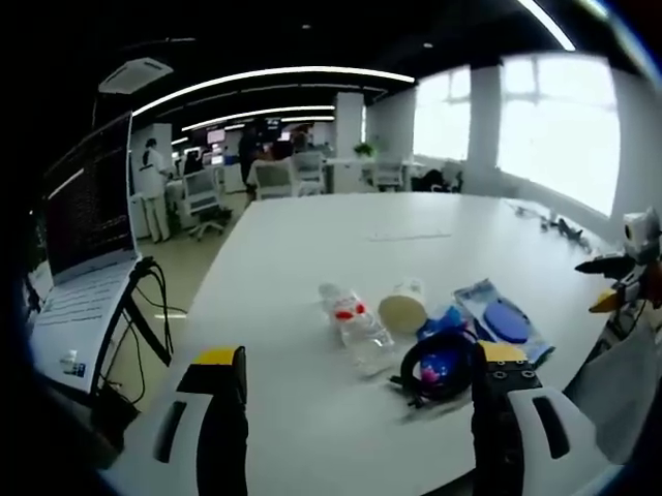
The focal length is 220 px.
distance the surface at (472,95) to the surface at (365,355) (millimetres): 3617
distance between the surface at (312,84) and the surface at (511,295) (millimetres): 5349
farther from lens, the surface at (511,295) or the surface at (472,95): surface at (472,95)
the surface at (430,370) distance from the surface at (494,114) (millimetres): 3219
